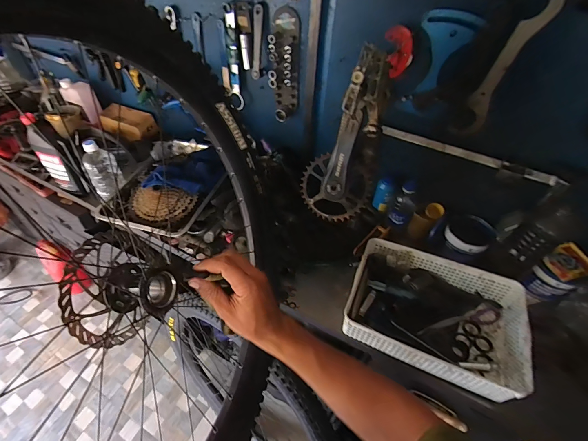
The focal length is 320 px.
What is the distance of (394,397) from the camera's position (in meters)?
0.404

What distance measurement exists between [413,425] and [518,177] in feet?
1.861

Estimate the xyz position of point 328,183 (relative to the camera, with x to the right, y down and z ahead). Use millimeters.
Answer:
(64, -72, 624)

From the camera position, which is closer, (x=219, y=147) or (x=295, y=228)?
(x=219, y=147)

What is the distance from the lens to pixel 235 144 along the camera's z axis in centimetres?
59.3

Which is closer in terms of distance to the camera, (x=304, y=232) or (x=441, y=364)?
(x=441, y=364)

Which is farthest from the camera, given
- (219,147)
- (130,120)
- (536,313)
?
(130,120)

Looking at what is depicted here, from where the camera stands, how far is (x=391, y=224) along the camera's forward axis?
0.881m

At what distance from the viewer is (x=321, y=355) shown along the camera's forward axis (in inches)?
16.33

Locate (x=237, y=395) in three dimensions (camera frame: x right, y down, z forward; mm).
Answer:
(-104, 319, 560)

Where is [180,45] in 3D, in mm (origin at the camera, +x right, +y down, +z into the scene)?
(-169, -258, 457)

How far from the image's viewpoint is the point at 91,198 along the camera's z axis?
963mm

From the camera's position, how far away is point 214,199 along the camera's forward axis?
835 millimetres

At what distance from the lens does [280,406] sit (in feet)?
3.255

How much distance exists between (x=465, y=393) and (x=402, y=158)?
20.36 inches

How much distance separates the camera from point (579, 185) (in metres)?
0.723

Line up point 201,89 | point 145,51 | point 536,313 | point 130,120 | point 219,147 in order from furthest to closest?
1. point 130,120
2. point 536,313
3. point 219,147
4. point 201,89
5. point 145,51

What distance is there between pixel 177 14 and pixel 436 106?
0.715 metres

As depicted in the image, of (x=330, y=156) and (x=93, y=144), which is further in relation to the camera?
(x=93, y=144)

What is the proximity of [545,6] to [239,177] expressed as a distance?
0.577m

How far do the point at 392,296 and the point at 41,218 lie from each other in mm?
1596

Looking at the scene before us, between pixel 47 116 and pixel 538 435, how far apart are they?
5.431 feet

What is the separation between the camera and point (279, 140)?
3.079 ft
